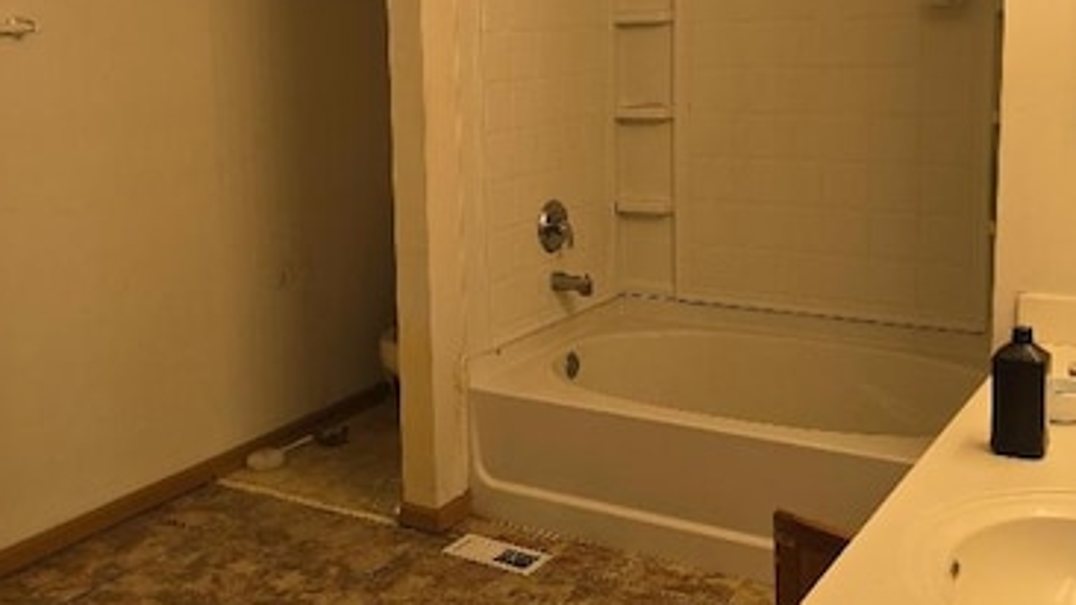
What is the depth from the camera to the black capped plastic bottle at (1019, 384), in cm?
196.0
